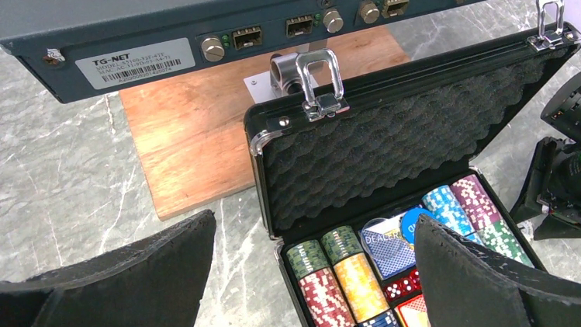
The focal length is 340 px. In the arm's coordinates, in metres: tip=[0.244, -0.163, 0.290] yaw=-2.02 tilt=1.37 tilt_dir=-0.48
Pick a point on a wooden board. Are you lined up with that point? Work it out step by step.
Wooden board: at (185, 109)
Spot straight below the gripper: (292, 298)
Gap right in the image ~ -0.166 m
Gap up in the image ~ 0.255 m
Image right, in the arm's axes = (cos(yaw), sin(yaw)) = (cos(-2.02), sin(-2.02)) = (-0.434, -0.901)
Image up, in the arm's axes = (-sin(yaw), cos(yaw)) = (0.901, -0.434)
Move = gap right * image right + gap up * image up = -0.166 * (-0.434, -0.901) + 0.255 * (0.901, -0.434) = (0.302, 0.039) m
Target = tip + move = (0.244, -0.163) + (0.302, 0.039) = (0.546, -0.124) m
Length of the move = sqrt(0.302**2 + 0.039**2) = 0.305 m
Lined up (within 0.02 m)? 0.305 >= 0.02, so no
